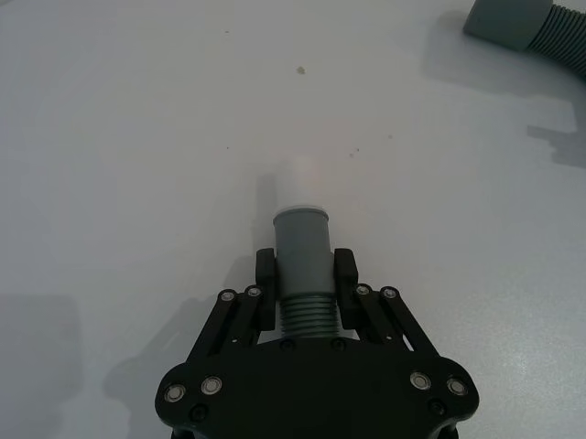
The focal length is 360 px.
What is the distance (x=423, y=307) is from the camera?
0.557 feet

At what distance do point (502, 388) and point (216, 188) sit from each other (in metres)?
0.166

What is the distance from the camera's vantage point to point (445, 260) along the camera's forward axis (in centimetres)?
18.0

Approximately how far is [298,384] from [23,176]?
0.193m

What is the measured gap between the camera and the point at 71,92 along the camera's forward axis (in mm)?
220

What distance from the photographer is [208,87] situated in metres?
0.219

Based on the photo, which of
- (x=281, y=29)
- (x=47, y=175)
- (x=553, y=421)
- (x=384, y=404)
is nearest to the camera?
(x=384, y=404)

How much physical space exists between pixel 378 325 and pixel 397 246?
63mm

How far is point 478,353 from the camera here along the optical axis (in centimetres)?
16.1

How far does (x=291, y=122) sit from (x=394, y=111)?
0.061 m

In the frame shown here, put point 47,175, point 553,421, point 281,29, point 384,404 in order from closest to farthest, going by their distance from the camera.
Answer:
point 384,404
point 553,421
point 47,175
point 281,29

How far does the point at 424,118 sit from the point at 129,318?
7.50 inches

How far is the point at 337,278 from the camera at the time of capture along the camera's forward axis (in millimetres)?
154

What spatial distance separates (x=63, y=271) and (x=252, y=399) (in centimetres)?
13.3

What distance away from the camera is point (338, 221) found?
188mm

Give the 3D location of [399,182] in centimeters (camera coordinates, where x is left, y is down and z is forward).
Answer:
(-5.8, -2.1, 19.6)

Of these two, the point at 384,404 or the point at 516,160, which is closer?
the point at 384,404

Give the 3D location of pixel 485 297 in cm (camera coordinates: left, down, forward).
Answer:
(-9.3, 3.7, 17.2)

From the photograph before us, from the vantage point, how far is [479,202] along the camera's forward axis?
0.625 feet

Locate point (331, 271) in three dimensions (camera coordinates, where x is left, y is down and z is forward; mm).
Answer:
(-17, 22, 158)

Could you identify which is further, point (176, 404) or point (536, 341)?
point (536, 341)

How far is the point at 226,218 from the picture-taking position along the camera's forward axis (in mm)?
189

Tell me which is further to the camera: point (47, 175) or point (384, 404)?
point (47, 175)
